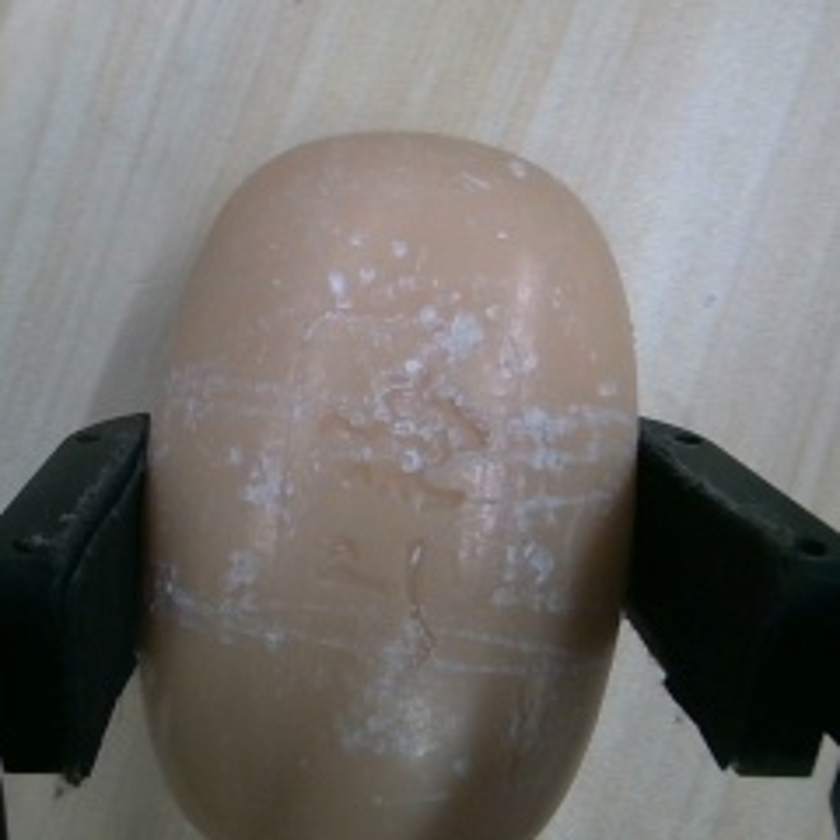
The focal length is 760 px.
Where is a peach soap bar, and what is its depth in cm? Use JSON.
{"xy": [390, 470], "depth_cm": 7.3}
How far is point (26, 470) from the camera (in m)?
0.12
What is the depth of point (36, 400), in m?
0.12
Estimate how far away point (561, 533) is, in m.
0.07
